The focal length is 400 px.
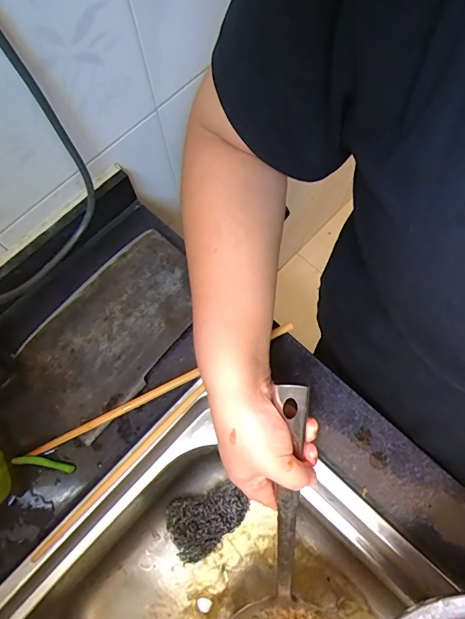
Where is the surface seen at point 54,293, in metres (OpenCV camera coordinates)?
(-0.182, -0.016, 0.411)

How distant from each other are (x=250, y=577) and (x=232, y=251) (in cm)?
41.5

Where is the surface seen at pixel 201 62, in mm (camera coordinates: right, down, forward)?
(-32, -250, 408)

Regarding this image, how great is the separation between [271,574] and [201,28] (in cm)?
60.3

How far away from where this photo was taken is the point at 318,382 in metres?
0.380

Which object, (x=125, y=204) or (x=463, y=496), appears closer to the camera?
(x=463, y=496)

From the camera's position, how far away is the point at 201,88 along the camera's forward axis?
31.4 centimetres

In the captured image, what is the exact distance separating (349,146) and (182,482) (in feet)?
1.437

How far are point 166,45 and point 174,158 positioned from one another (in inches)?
4.56

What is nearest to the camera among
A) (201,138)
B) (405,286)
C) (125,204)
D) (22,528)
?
(405,286)

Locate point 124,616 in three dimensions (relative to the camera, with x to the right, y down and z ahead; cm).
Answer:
(-12.6, 36.0, 47.1)

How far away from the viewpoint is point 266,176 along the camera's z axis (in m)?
0.312

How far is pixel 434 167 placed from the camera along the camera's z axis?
0.554ft

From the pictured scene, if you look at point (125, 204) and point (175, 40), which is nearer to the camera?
point (175, 40)

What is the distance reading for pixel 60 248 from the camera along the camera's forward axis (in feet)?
1.312

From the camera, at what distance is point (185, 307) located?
1.288 ft

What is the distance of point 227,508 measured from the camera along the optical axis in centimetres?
47.7

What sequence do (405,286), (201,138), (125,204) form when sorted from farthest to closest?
(125,204)
(201,138)
(405,286)

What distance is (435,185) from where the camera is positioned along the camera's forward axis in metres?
0.171

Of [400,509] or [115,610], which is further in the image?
[115,610]

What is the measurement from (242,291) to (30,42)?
213 mm

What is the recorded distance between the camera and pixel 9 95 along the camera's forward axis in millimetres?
273

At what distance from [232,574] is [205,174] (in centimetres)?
46.1
